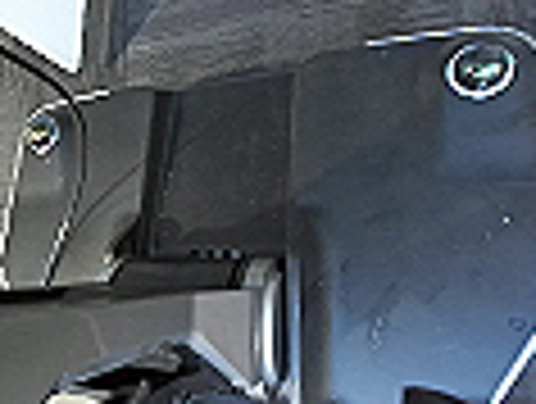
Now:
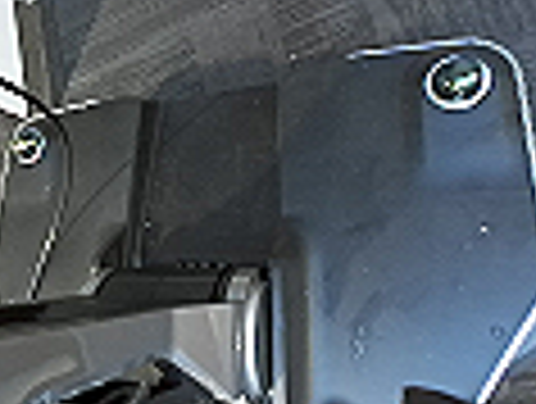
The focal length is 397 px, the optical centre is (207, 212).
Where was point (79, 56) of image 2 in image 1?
[143, 23]
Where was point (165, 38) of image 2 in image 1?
[237, 23]
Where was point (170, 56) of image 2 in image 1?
[234, 46]
